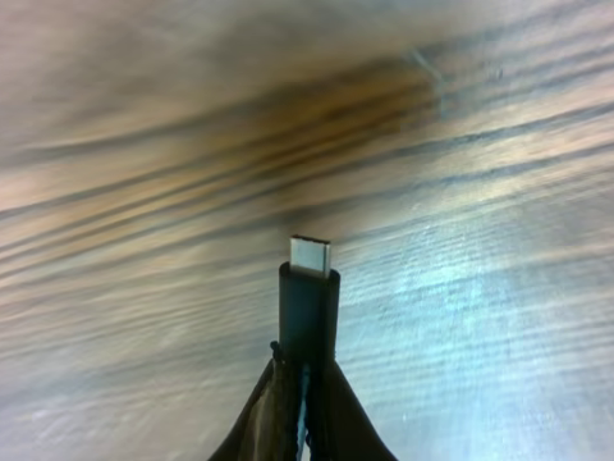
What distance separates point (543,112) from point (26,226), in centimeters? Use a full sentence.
The real-world distance between point (543,112) and point (26,226) is approximately 14.5 centimeters.

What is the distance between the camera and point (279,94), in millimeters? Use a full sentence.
Looking through the camera, point (279,94) is about 102 millimeters away.

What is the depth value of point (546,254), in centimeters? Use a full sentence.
In this image, the depth of point (546,254) is roughly 11.0 centimeters.

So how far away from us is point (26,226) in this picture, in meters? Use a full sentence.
The camera is separated from point (26,226) by 0.124 meters.

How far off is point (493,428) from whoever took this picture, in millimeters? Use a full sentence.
The depth of point (493,428) is 136 millimeters.

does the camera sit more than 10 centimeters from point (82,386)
yes

